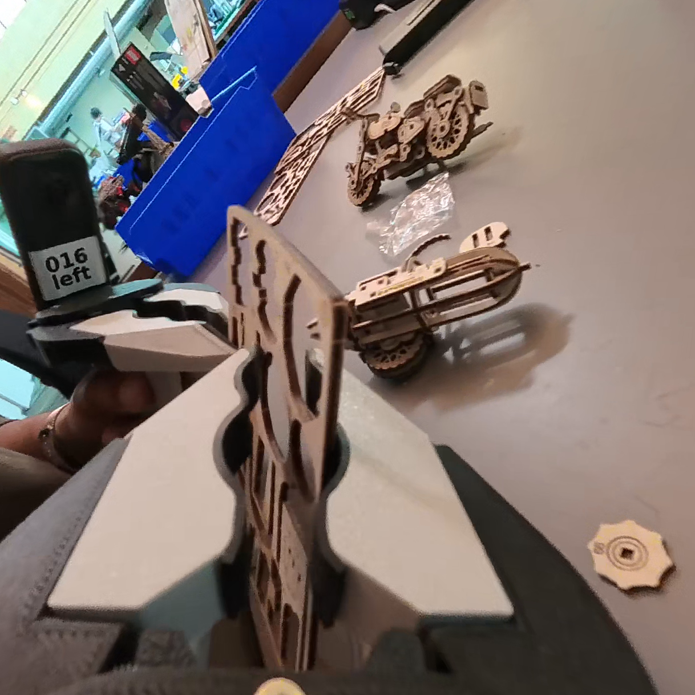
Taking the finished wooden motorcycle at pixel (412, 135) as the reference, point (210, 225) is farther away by 30.1 cm.
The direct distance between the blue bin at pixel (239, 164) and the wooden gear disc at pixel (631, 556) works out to 65.1 cm.
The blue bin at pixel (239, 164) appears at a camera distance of 66.0 cm.
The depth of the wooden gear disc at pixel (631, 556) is 14.9 cm.
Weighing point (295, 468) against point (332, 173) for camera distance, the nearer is point (295, 468).
